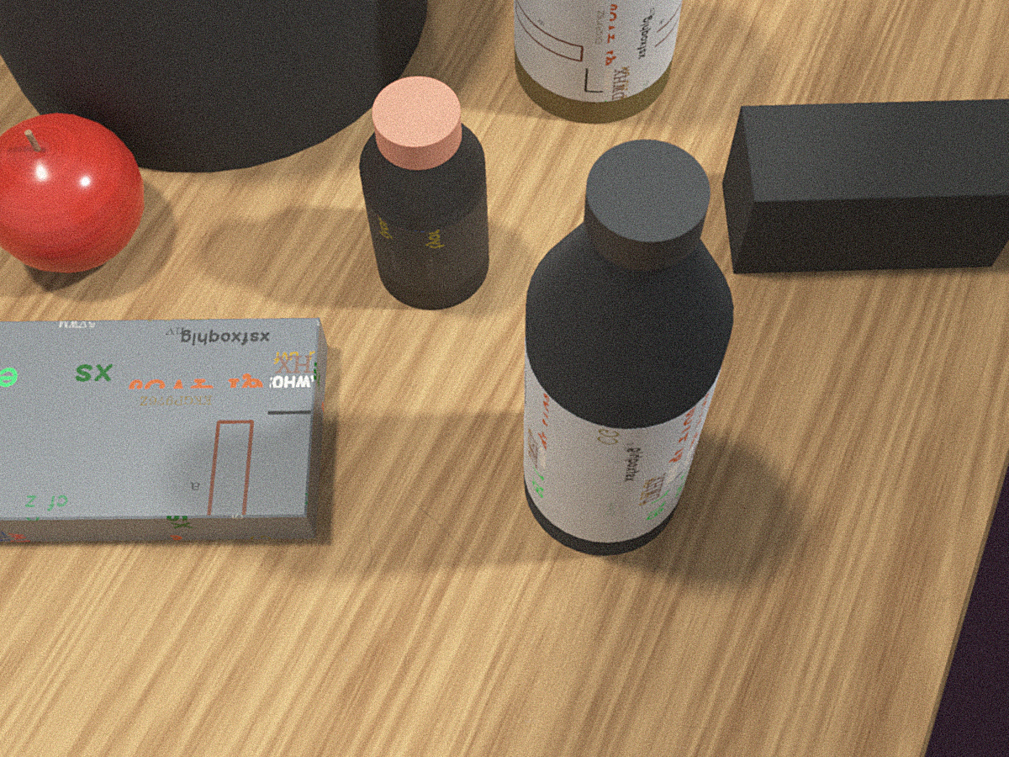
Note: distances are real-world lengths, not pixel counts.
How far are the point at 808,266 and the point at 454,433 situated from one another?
15.8 cm

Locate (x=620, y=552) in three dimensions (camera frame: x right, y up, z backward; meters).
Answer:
(0.042, -0.063, -0.455)

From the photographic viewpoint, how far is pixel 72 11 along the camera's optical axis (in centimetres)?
44.9

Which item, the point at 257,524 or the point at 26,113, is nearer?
the point at 257,524

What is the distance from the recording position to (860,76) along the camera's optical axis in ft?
1.823

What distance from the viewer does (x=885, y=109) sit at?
0.483 metres

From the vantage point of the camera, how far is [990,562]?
105.9cm

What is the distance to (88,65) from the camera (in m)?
0.477

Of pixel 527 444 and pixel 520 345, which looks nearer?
pixel 527 444

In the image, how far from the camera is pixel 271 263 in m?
0.515

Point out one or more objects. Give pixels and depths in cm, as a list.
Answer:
- bottle (425,196): 44.0 cm

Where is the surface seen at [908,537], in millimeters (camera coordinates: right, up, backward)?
(148, -58, -460)

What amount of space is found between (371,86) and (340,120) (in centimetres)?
2.0

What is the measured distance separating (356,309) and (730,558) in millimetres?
176

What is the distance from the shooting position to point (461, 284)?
1.619ft

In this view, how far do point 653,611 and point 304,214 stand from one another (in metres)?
0.218

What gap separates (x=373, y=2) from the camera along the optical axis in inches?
19.73

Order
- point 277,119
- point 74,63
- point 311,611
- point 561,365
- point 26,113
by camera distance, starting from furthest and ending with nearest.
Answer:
point 26,113 > point 277,119 > point 74,63 > point 311,611 > point 561,365
